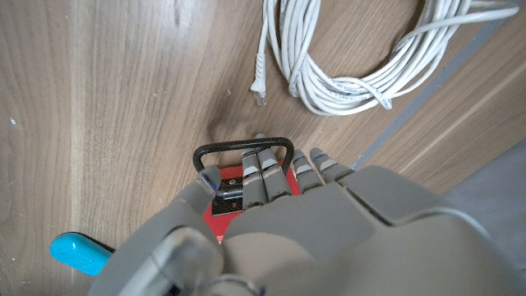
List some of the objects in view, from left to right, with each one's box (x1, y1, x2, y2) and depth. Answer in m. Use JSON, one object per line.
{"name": "blue plastic object", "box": [49, 233, 112, 276], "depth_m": 0.272}
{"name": "white ethernet cable", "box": [251, 0, 519, 115], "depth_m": 0.171}

